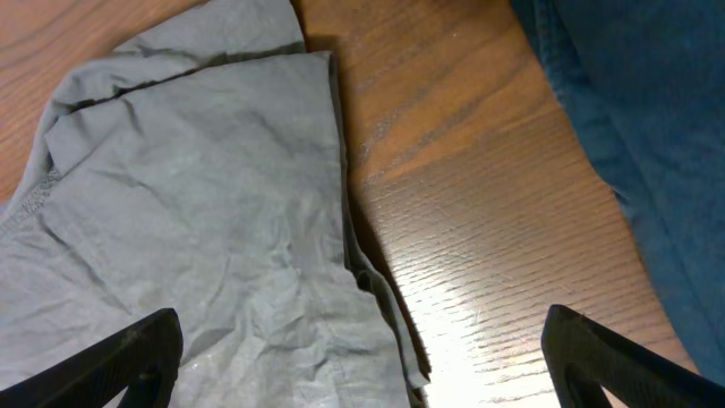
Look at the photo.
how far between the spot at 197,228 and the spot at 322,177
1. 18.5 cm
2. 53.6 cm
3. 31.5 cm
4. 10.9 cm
4.
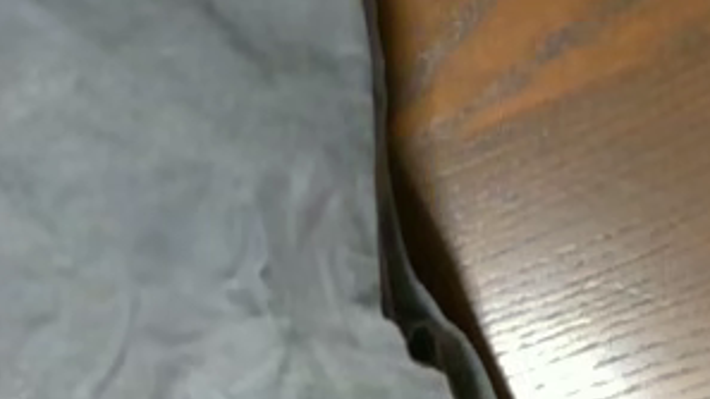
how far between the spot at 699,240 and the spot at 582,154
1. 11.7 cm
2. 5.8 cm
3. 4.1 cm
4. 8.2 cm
3.
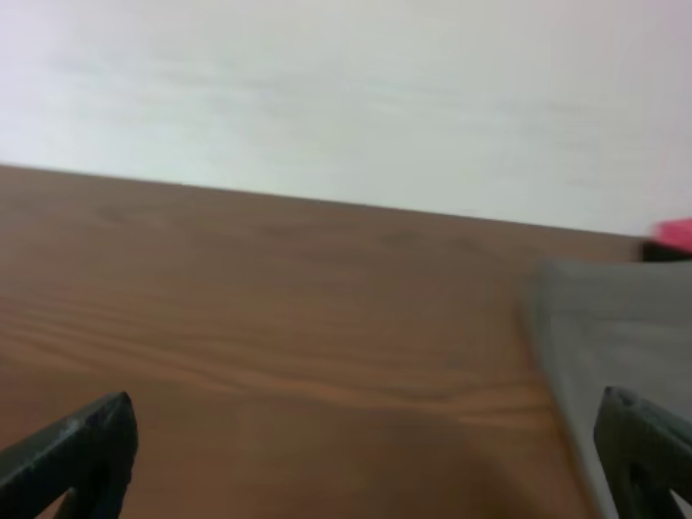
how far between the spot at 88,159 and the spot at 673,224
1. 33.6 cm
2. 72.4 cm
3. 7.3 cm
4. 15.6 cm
2.
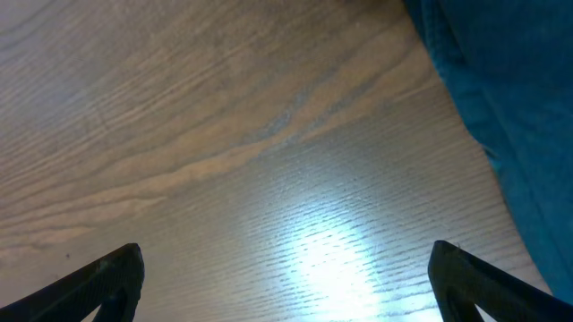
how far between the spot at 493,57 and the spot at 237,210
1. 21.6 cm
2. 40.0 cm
1.
